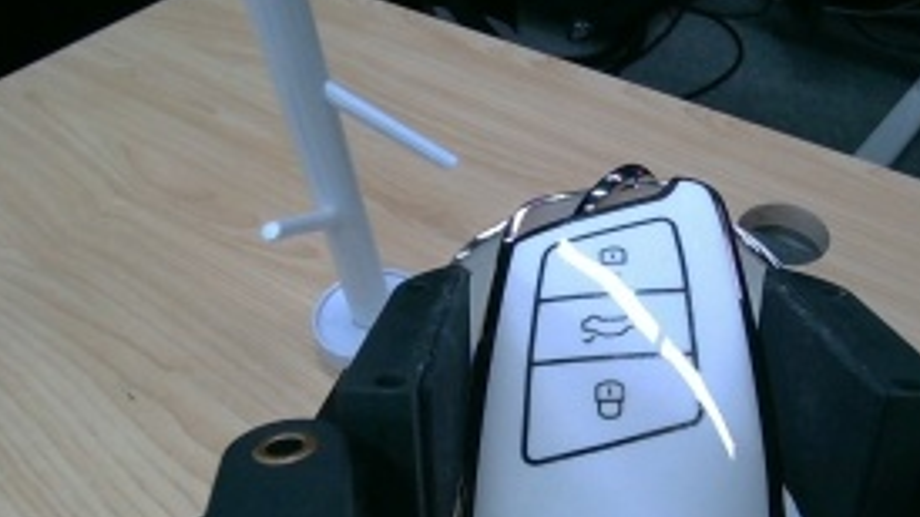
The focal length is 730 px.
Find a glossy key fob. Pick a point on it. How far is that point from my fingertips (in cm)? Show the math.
Where the fingertips would meet: at (613, 344), depth ≈ 11.2 cm
Glossy key fob: at (622, 511), depth ≈ 8.6 cm
Forward = object depth − fingertip depth = 8.6 − 11.2 = -2.6 cm
Right of the fingertips ≈ -0.1 cm
Down from the fingertips ≈ 1.8 cm
Straight-line distance = √(forward² + right² + down²) = √((-2.6)² + (-0.1)² + 1.8²) = 3.2 cm
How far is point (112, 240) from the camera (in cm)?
41.7
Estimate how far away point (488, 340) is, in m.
0.10
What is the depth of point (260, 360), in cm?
35.4
